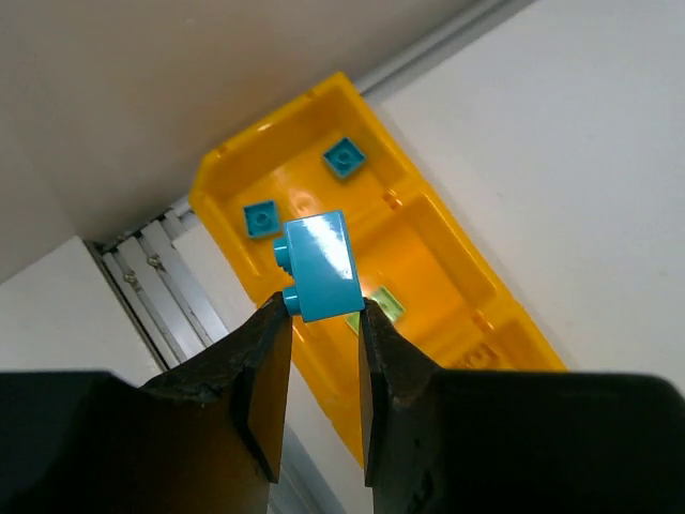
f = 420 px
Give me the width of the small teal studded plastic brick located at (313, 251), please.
0.020 m
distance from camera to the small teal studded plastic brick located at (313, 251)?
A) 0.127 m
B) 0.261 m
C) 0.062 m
A)
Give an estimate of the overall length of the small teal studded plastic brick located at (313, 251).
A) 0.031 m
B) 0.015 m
A)
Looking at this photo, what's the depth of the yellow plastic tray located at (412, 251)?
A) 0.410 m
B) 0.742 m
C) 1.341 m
A)
